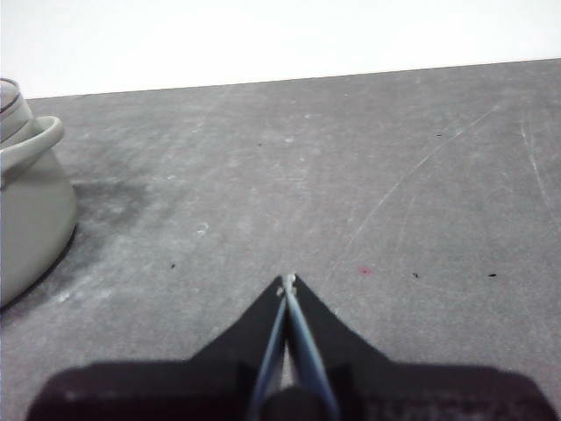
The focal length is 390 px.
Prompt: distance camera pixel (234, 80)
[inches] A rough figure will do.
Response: 31 in from the camera.

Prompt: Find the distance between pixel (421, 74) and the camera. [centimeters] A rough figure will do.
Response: Estimated at 68 cm.

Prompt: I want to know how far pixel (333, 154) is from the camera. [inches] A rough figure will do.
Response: I'd estimate 19 in.

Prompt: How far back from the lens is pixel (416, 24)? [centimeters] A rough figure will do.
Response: 68 cm.

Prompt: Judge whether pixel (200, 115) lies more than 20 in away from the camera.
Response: yep

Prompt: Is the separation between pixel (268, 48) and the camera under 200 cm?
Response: yep

